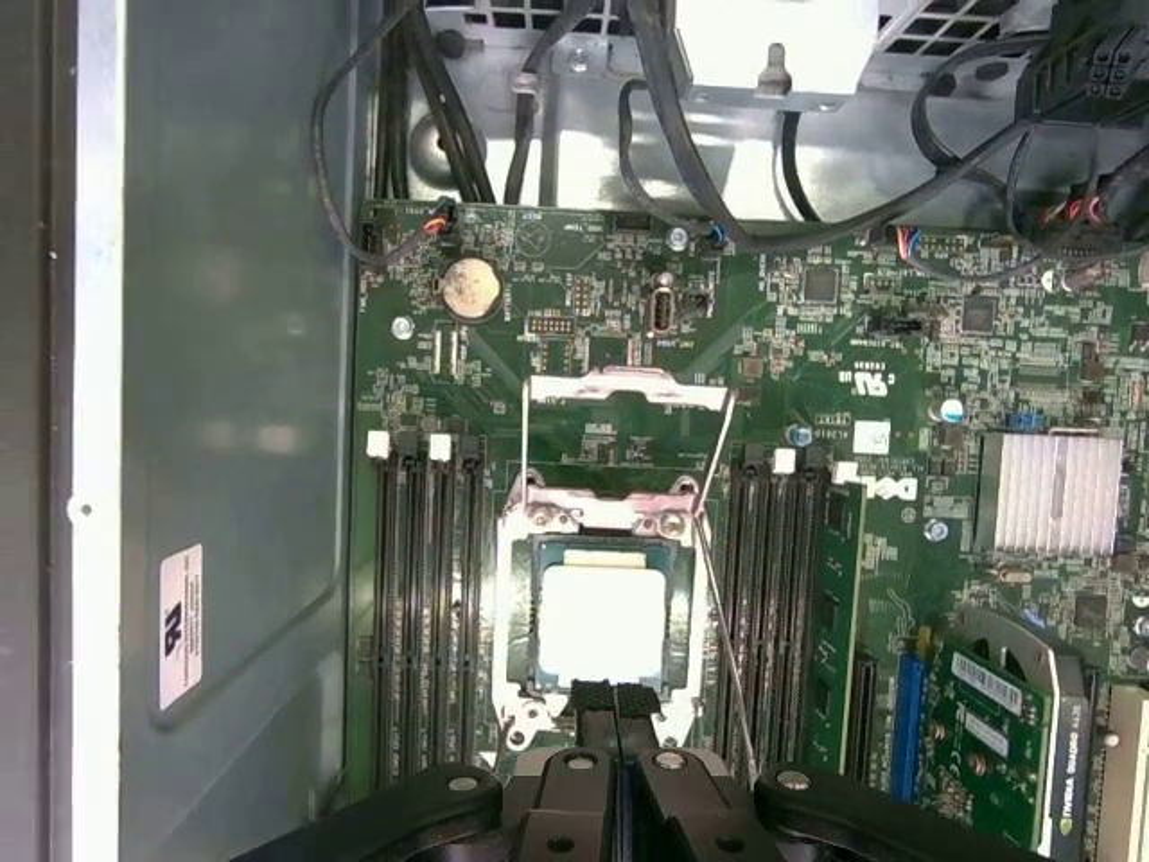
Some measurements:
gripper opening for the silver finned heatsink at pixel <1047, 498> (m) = 0.048
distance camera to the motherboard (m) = 0.254
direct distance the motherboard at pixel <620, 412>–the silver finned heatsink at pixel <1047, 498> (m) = 0.155
